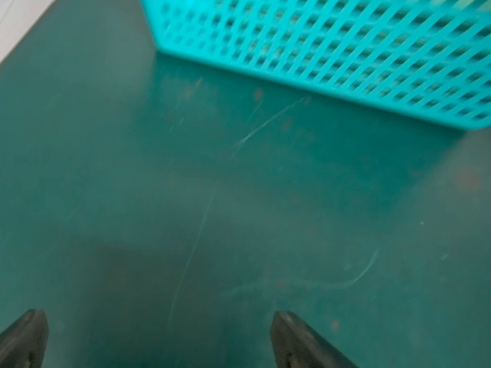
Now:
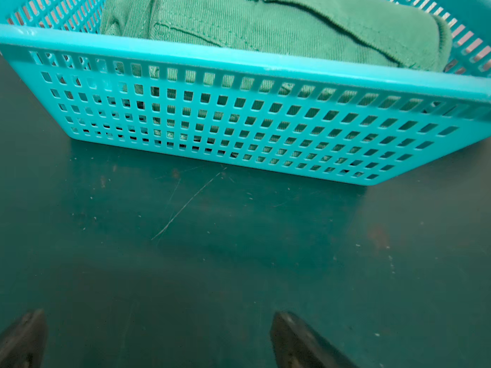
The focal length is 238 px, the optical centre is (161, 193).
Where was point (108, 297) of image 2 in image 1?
[190, 191]
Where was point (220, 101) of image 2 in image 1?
[333, 10]
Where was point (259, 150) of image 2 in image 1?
[356, 77]
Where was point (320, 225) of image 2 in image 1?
[404, 163]
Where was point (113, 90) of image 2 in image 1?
out of view
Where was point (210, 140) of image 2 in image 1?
[303, 63]
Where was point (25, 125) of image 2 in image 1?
[113, 39]
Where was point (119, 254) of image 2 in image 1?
[201, 160]
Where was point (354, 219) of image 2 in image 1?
[445, 162]
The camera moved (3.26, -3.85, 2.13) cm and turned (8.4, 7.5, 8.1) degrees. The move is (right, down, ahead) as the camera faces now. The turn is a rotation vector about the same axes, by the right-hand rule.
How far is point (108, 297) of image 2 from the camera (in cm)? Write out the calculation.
Same point in image 1: (190, 191)
Lens distortion: small, but non-square pixels can throw off triangulation
Depth by eye: about 14.7 cm
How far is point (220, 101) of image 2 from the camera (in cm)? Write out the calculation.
Same point in image 1: (333, 10)
Lens distortion: small, but non-square pixels can throw off triangulation
Depth by eye: about 14.4 cm
